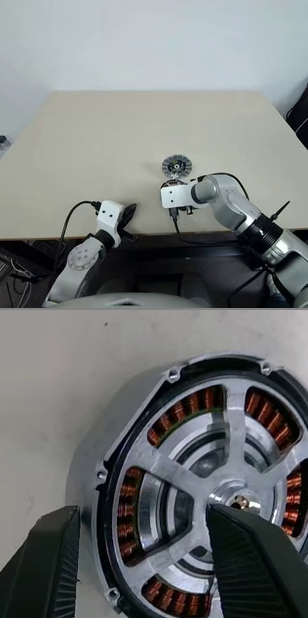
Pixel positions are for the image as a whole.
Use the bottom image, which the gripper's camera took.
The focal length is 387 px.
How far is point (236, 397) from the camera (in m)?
0.104
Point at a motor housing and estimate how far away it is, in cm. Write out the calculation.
Pixel: (192, 522)
Opposite edges: (104, 592), (297, 380)
Size in the image = √((297 - 104)² + (592 - 380)²) = 287 px
Actual size ≈ 8.1 cm
Distance from the camera = focal length × actual size / size in the image = 387 × 8.1 / 287 = 10.9 cm
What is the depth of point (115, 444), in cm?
10.0
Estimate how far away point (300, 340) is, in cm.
15.3
